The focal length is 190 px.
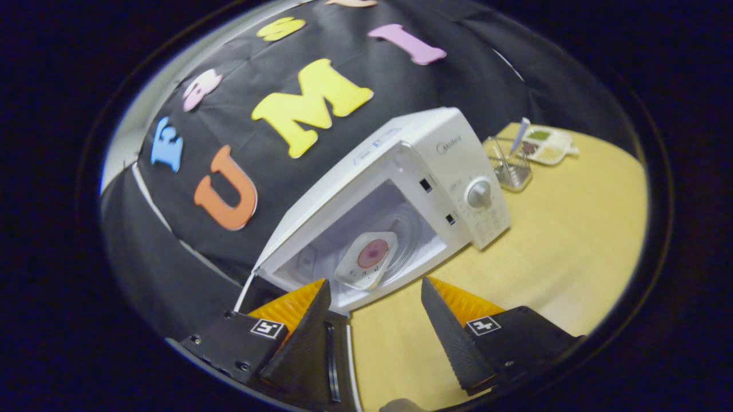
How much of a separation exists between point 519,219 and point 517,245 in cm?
6.3

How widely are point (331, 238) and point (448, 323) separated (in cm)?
46.0

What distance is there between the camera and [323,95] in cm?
47.1

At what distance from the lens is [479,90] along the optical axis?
0.455 metres

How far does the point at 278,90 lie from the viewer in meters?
0.432

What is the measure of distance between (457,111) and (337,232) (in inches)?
17.84

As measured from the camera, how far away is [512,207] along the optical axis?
0.280m

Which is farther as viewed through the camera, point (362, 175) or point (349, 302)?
point (349, 302)

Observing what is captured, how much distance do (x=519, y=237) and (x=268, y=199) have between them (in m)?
0.718

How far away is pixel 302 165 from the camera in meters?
0.556

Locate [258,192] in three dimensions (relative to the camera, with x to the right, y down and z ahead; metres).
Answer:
(-0.397, -0.074, 0.565)

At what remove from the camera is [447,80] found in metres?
0.450

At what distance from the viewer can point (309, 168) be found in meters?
0.563

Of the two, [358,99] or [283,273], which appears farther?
[358,99]

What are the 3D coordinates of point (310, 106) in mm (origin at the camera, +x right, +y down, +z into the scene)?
(-193, -387, 482)

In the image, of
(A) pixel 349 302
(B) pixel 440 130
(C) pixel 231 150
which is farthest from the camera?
(C) pixel 231 150

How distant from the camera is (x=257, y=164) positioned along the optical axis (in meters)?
0.522

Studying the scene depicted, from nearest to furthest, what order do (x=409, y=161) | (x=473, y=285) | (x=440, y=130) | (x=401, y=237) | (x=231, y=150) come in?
(x=440, y=130)
(x=409, y=161)
(x=473, y=285)
(x=401, y=237)
(x=231, y=150)

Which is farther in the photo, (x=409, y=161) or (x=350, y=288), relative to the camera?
(x=350, y=288)

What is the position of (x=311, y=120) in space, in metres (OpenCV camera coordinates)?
(-0.188, -0.333, 0.502)

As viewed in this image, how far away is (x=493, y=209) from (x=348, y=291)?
0.321m

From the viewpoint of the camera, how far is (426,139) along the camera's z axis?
0.165m

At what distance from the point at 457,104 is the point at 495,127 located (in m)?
0.200
